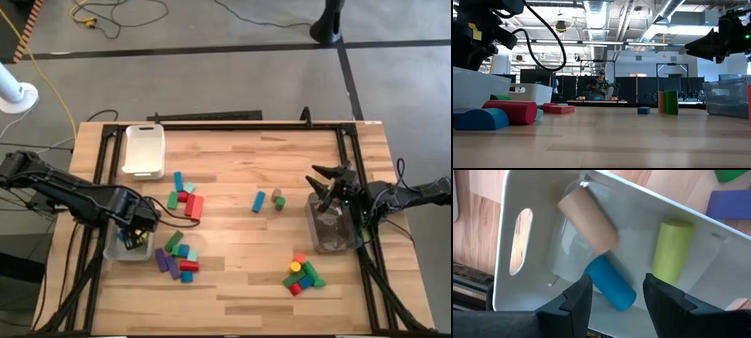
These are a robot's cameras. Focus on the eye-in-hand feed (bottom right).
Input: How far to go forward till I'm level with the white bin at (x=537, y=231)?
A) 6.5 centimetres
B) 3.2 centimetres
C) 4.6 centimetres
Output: B) 3.2 centimetres
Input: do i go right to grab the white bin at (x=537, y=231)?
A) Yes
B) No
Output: B) No
